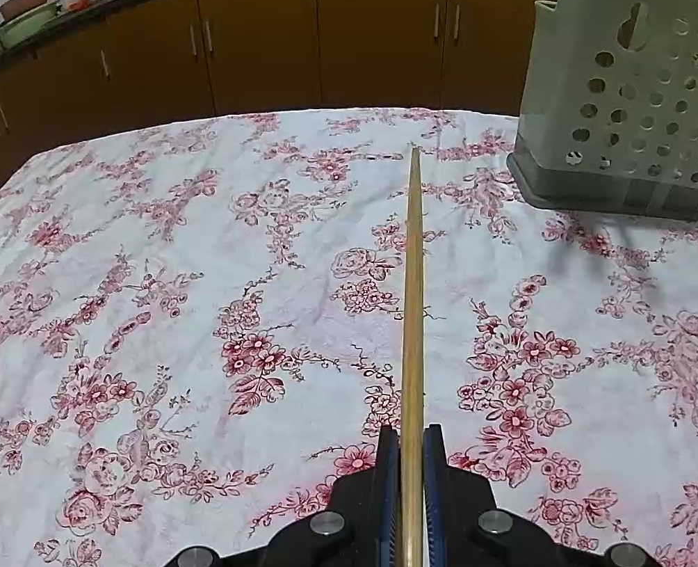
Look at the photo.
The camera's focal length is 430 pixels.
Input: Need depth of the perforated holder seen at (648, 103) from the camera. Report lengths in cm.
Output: Approximately 16.5 centimeters
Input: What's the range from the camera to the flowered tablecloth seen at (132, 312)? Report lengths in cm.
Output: Approximately 17.7 centimeters
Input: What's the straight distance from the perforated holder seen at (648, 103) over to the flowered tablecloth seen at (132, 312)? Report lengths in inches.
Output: Approximately 10.5 inches
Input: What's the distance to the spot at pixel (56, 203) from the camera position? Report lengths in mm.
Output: Approximately 265 millimeters
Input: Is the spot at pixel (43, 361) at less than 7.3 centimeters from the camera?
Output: No
